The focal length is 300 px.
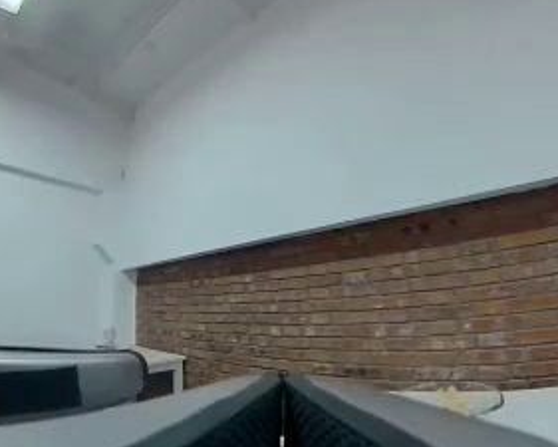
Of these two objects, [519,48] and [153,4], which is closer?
[519,48]

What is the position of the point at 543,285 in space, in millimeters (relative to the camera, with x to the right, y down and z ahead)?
(945, 219, 854)

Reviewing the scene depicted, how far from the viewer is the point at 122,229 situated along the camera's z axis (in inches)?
101.97

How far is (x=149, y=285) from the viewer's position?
241.7cm

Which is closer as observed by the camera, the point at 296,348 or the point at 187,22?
the point at 296,348

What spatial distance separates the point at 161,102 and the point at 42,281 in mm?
1875

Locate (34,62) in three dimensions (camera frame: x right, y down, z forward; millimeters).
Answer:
(-2268, -1499, 2145)

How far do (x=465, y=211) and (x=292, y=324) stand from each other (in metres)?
0.965

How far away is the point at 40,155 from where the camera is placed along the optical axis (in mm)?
2162

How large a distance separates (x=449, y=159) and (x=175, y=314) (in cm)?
200.2

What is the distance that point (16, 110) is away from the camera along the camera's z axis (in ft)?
6.649

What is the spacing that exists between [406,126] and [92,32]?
261.1cm

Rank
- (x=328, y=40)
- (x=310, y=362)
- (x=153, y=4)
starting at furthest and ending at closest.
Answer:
(x=153, y=4)
(x=328, y=40)
(x=310, y=362)

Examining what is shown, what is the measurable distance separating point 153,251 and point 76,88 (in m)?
1.905

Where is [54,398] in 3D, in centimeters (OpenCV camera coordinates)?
(-9.9, 7.7, 10.3)

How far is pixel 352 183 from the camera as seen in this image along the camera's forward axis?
126.5 centimetres

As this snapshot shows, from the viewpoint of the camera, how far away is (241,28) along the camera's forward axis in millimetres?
2066

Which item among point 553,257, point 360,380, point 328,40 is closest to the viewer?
point 553,257

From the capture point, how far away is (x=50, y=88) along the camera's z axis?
7.523 feet

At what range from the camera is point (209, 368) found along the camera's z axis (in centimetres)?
178.8

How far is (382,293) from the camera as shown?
4.044ft

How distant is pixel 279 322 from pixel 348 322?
40.0 cm
